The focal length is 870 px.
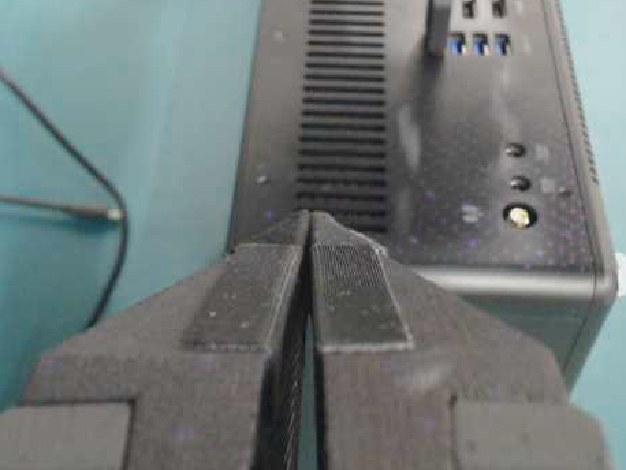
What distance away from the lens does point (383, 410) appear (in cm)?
8.4

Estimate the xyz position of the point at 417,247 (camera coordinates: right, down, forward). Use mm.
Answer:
(32, 4, 269)

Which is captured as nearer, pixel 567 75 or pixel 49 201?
pixel 567 75

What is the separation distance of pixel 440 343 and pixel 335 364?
13mm

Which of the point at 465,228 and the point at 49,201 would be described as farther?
the point at 49,201

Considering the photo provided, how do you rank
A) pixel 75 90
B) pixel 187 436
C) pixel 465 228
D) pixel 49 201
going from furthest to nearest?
pixel 75 90
pixel 49 201
pixel 465 228
pixel 187 436

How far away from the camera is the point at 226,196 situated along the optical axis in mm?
542

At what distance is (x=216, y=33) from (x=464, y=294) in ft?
1.384

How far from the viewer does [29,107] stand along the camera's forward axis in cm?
58.1

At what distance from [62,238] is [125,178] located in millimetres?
56

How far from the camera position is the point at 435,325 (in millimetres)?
102

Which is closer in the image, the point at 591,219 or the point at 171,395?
the point at 171,395

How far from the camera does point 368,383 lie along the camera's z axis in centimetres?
8.8

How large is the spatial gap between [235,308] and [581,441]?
0.047m

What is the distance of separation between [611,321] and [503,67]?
0.225 meters

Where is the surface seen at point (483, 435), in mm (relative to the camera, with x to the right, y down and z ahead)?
(16, 18, 81)

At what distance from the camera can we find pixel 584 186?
282 mm

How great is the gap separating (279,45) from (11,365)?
0.819 ft

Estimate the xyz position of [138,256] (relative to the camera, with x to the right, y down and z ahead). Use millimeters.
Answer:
(-102, 12, 514)

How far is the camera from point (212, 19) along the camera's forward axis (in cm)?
64.6

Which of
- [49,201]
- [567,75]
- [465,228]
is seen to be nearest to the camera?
[465,228]

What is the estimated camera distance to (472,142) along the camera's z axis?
295mm

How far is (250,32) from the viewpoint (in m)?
0.638
